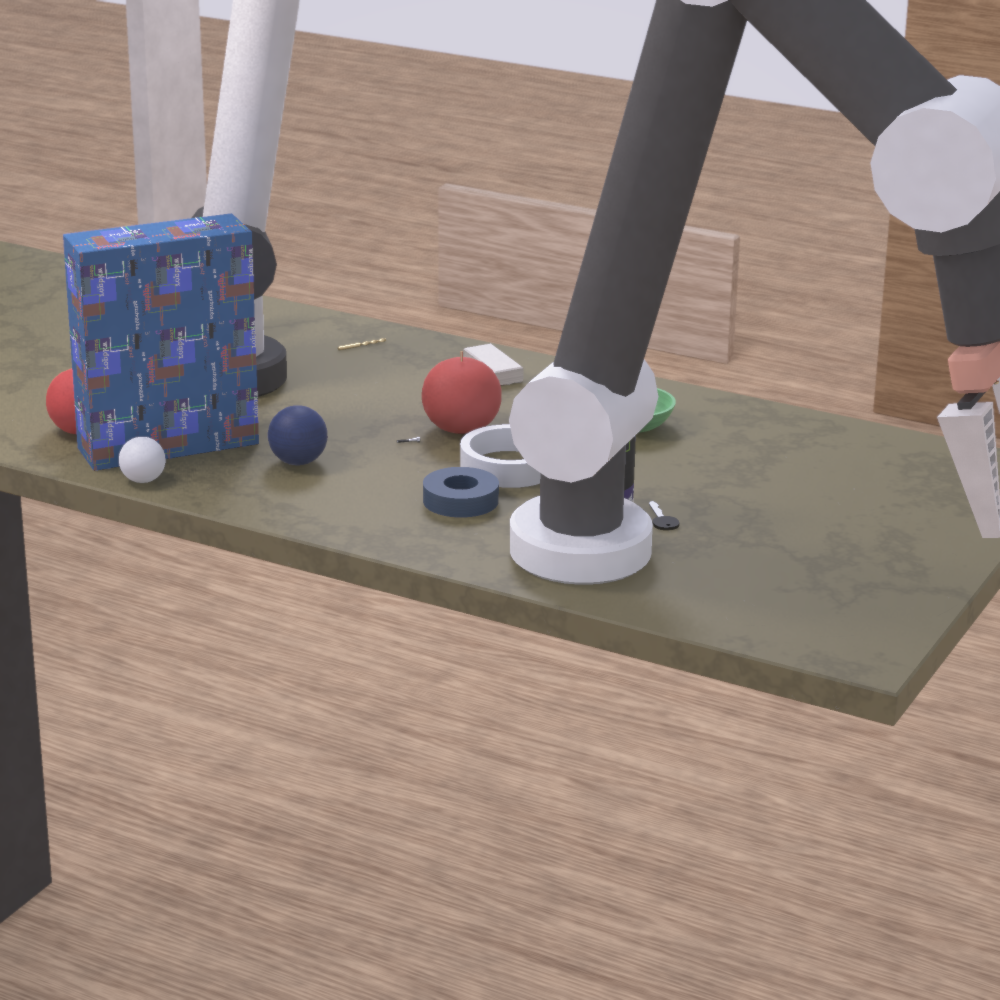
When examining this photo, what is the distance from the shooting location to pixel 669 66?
6.068 ft

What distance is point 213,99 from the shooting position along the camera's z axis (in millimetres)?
6781

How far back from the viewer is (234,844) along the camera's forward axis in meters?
3.339

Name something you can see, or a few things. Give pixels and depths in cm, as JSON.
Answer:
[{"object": "key", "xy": [662, 519], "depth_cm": 216.1}]

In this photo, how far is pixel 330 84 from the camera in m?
6.939

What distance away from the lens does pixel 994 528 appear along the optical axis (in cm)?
186.5

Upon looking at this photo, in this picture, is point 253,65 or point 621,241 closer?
point 621,241

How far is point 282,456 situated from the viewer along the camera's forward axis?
7.366 ft

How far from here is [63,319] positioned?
261.0cm

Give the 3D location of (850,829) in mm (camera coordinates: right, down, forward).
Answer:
(497, 468, 3392)

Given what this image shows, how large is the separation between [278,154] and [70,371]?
160.60 inches

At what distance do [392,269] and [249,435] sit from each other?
10.615 ft

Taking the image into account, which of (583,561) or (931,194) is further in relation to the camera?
(583,561)

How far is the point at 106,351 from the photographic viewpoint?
220.6 cm

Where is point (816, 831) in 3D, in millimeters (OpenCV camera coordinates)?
(448, 470, 3386)

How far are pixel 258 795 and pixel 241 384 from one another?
129.9 centimetres

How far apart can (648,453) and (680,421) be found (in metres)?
0.087
